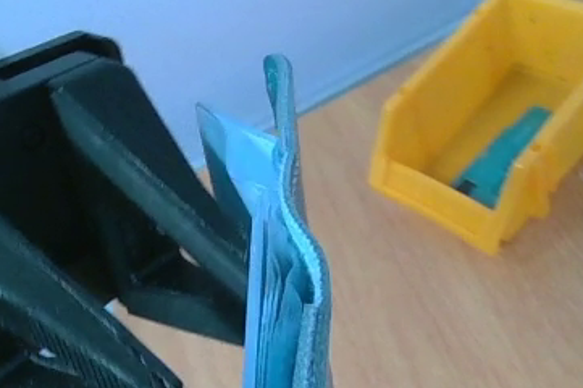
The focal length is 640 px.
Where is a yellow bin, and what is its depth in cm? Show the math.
Location: (533, 47)
Opposite edges: (445, 46), (578, 159)
Apparent size = √((578 − 445)² + (159 − 46)²) = 175 px
Actual size ≈ 12.7 cm
Depth = focal length × actual size ÷ apparent size = 640 × 12.7 ÷ 175 = 46.4 cm
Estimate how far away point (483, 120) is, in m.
0.520
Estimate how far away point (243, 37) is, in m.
0.608
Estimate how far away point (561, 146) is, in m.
0.421
